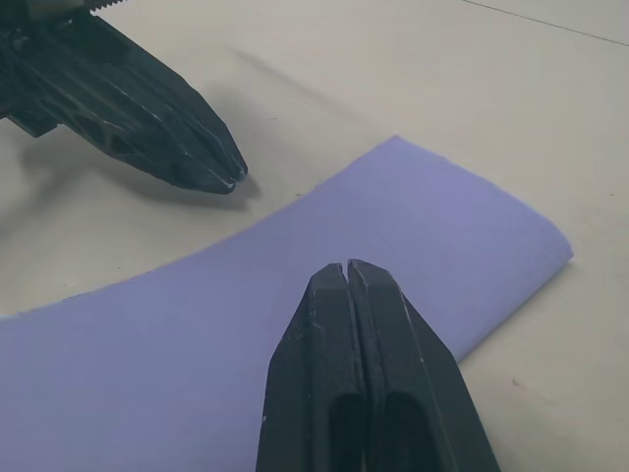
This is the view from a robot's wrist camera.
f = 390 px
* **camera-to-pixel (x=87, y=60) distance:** 11.8 centimeters.
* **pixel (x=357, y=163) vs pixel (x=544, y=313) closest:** Pixel (x=544, y=313).
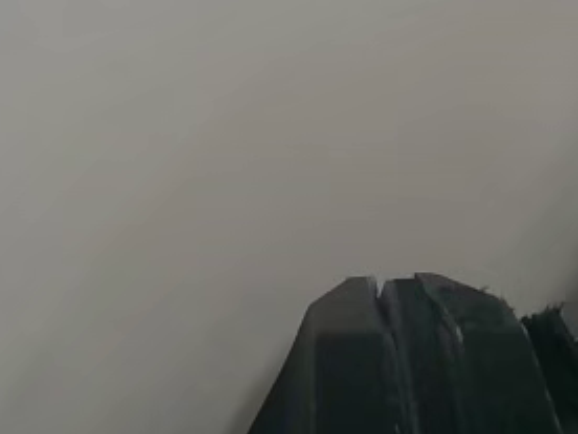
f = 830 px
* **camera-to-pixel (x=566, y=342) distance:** 8.1 centimeters.
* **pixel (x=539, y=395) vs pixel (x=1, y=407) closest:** Pixel (x=539, y=395).
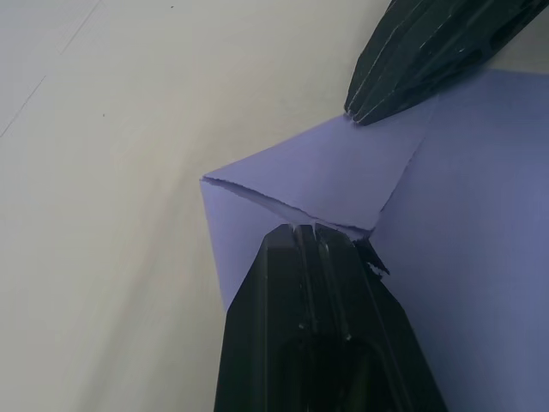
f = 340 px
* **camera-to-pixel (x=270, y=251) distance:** 7.2 centimeters.
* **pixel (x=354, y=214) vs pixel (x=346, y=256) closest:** Pixel (x=346, y=256).
